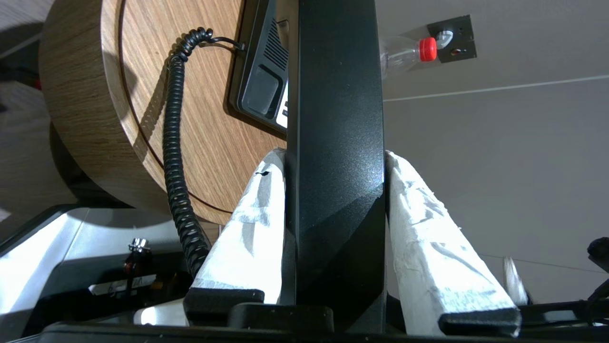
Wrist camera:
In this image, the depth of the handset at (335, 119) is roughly 10.0 centimetres.
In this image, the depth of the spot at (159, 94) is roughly 32.4 centimetres.
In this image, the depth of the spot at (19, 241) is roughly 46.3 centimetres.
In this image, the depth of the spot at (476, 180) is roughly 90.3 centimetres.
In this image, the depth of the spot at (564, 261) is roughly 74.6 centimetres.
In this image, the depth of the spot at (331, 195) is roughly 9.6 centimetres.
